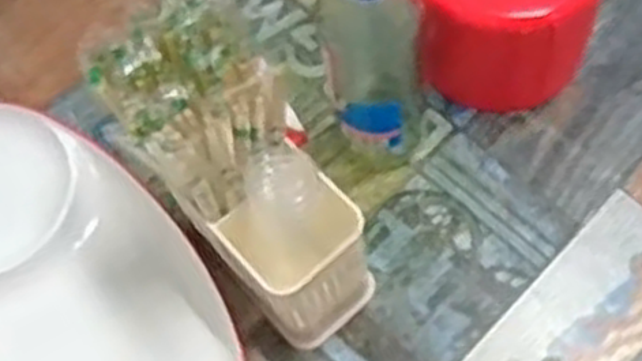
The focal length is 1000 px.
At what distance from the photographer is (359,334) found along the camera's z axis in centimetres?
72.6

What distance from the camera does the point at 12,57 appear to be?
33.89 inches

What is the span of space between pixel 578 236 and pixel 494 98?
12.7cm

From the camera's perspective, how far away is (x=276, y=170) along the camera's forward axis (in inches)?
24.15

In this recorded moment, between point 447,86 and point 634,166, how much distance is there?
0.16 meters

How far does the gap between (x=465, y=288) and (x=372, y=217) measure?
0.09m

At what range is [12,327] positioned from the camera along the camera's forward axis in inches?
28.73

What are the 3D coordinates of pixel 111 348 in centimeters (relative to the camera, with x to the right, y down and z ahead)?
(-14.6, 11.7, 72.7)

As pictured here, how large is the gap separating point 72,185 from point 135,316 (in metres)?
0.12

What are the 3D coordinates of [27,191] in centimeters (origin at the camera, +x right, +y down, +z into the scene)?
(-21.8, 0.7, 77.1)

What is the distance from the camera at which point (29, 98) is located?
33.62 inches

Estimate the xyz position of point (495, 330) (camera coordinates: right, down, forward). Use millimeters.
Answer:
(124, 106, 712)

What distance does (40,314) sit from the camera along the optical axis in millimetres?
738

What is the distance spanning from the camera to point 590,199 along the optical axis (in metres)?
0.75

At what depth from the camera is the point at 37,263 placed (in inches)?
29.88

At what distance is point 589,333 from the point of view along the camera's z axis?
2.311 feet
